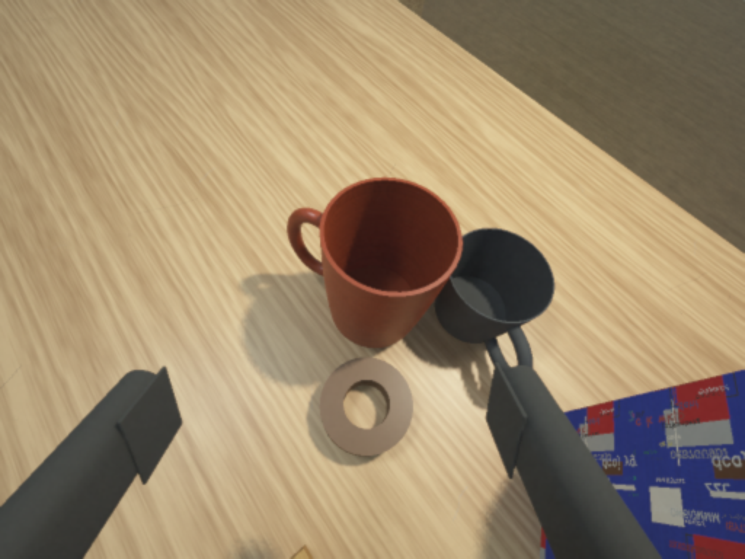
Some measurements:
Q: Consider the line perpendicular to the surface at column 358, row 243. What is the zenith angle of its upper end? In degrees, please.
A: 87°
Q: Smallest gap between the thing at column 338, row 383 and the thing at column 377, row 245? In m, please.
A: 0.011 metres
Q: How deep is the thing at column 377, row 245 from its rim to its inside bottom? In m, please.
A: 0.100 metres
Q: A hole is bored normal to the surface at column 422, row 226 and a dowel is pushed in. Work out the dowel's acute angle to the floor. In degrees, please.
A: 1°
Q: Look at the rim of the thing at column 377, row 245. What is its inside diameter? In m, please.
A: 0.077 metres
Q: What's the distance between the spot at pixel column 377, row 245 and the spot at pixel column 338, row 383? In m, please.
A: 0.109 metres
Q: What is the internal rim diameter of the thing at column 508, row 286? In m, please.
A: 0.073 metres
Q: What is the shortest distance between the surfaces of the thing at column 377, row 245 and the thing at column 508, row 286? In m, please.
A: 0.005 metres
